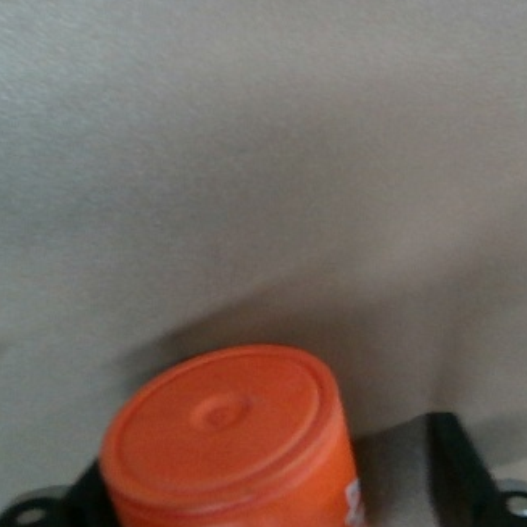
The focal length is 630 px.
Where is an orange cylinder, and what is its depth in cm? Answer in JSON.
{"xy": [228, 464], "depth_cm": 10.9}
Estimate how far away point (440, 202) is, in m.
0.128
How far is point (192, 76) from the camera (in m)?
0.119
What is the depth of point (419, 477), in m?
0.152
